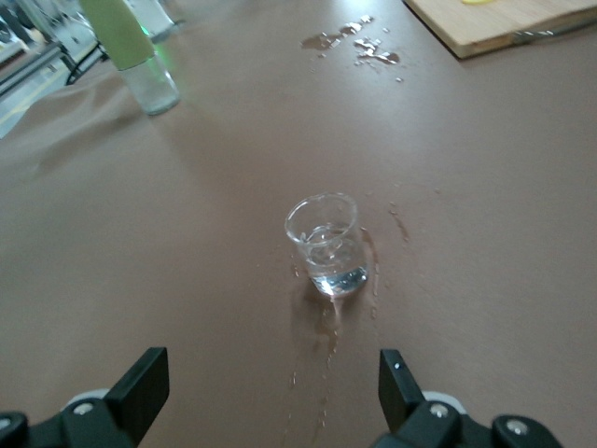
**Question:** How much left-right adjustment before the fingers are lined up with the cup at x=322, y=223, in mm?
**Answer:** 31 right

**Question:** In the wrist camera's image, what's the vertical gap between the cup at x=322, y=223 and the gripper's pointing direction, in mm?
**Answer:** 44 up

**Question:** What's the camera's distance to the cup at x=322, y=223, in mm?
**Answer:** 310

